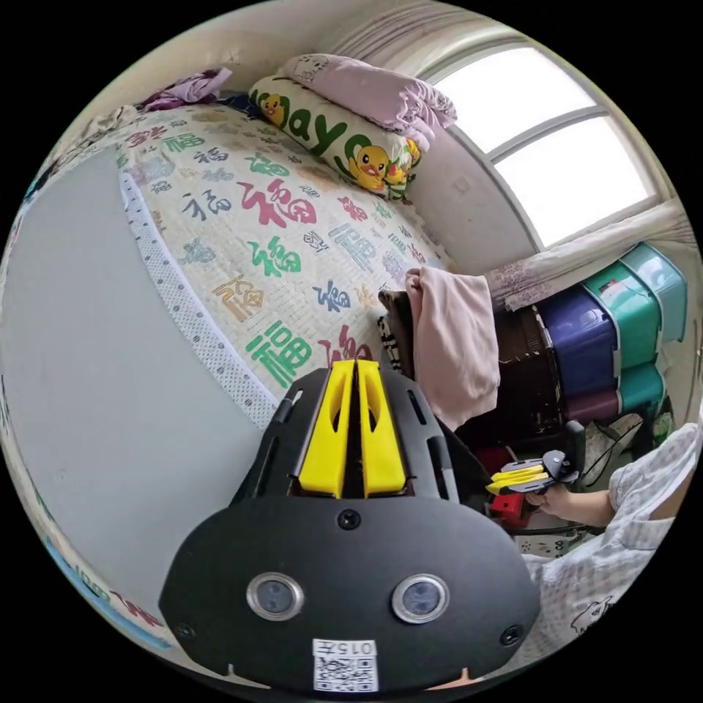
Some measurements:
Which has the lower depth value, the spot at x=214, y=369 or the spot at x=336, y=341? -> spot at x=214, y=369
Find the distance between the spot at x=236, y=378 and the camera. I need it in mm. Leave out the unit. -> 285
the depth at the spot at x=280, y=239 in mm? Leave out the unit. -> 405
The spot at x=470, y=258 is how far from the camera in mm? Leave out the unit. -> 1093
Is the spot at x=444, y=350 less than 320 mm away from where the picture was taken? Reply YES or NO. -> NO.
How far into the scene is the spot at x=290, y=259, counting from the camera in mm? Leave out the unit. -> 406
